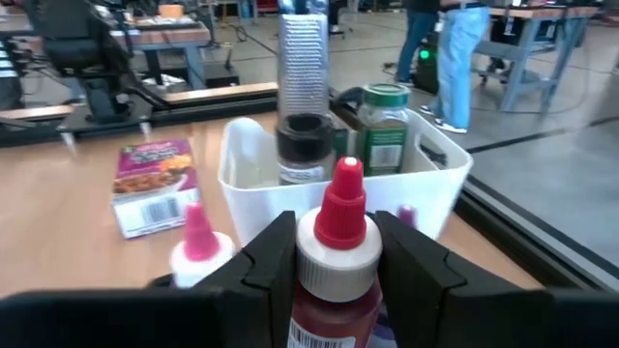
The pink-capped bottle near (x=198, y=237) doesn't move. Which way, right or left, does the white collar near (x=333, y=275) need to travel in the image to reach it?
left

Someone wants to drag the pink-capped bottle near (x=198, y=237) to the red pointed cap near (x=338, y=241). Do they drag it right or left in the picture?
right

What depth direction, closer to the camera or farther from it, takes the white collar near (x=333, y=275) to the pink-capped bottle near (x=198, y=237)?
farther

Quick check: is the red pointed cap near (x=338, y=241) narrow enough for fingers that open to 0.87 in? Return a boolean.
True

